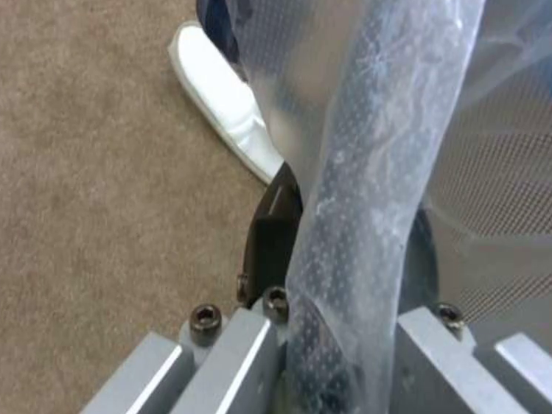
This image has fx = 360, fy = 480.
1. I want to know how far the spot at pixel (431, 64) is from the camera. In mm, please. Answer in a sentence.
In this image, the depth of the spot at pixel (431, 64) is roughly 89 mm.
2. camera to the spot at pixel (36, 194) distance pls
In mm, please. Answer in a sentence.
Measured from the camera, the spot at pixel (36, 194) is 362 mm away.
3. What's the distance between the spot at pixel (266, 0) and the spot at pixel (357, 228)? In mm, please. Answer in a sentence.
The distance of the spot at pixel (266, 0) from the spot at pixel (357, 228) is about 57 mm.
